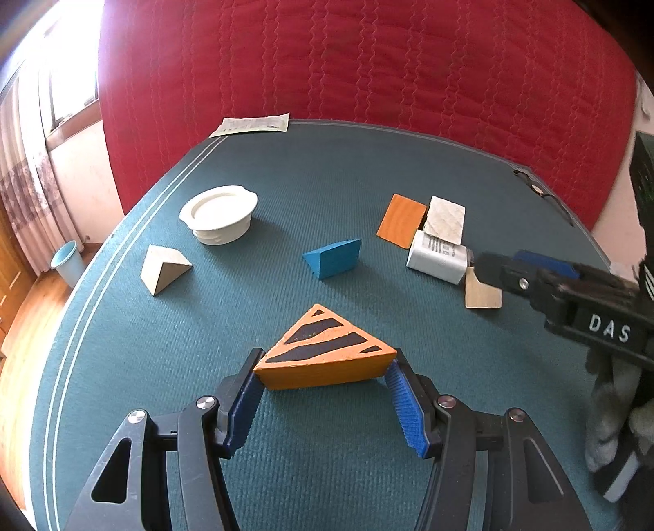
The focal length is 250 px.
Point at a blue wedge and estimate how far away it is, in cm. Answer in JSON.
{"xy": [332, 257], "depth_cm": 15.7}
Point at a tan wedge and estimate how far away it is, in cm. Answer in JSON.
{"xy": [164, 269], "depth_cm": 14.6}
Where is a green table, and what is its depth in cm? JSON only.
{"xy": [122, 368], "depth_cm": 11.2}
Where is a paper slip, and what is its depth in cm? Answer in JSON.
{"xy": [249, 125], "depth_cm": 38.8}
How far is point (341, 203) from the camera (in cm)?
23.2
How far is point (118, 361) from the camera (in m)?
0.115
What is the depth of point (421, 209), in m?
0.188
